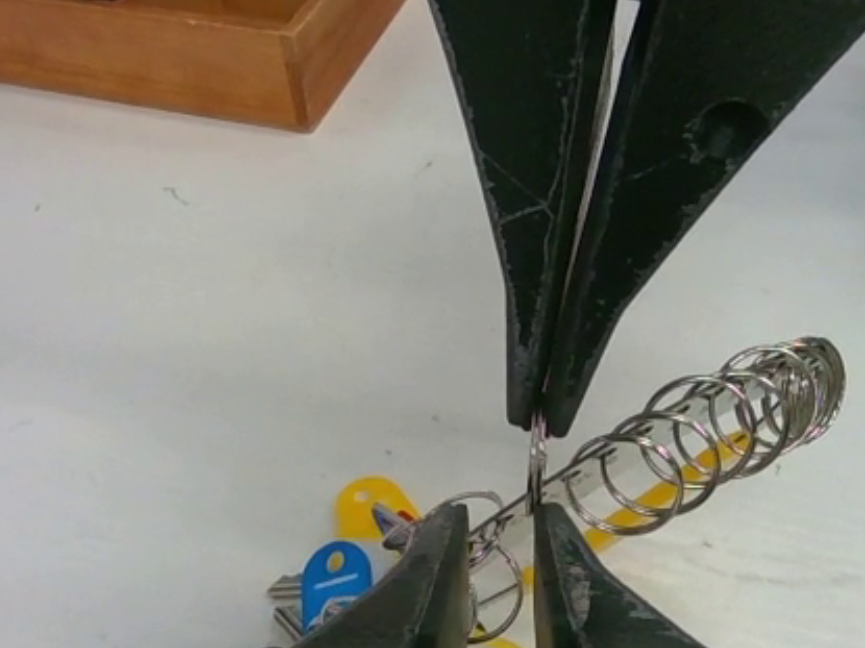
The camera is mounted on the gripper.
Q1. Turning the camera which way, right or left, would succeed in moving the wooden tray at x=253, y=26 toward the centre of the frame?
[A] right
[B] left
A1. [B]

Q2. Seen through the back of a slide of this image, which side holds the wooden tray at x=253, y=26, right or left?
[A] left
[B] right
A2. [B]

